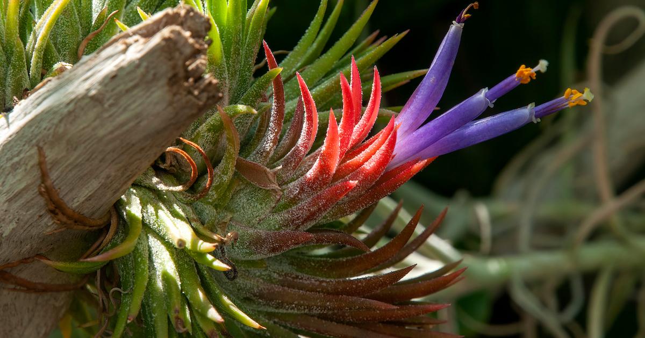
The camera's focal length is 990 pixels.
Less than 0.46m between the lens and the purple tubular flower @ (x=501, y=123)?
yes
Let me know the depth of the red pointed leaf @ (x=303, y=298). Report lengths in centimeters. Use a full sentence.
The z-distance from the camera to the red pointed leaf @ (x=303, y=298) is 22.4cm.
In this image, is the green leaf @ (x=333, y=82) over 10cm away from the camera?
yes
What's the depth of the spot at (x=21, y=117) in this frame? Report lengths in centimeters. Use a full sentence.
The z-distance from the camera to the spot at (x=21, y=117) is 20.1cm.
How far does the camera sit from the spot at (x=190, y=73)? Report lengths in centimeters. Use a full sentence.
The distance from the camera to the spot at (x=190, y=73) is 18.7cm.
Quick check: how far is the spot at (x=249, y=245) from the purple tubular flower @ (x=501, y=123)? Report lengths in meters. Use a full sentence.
The distance from the spot at (x=249, y=245) to the purple tubular flower @ (x=501, y=123) is 0.062m.
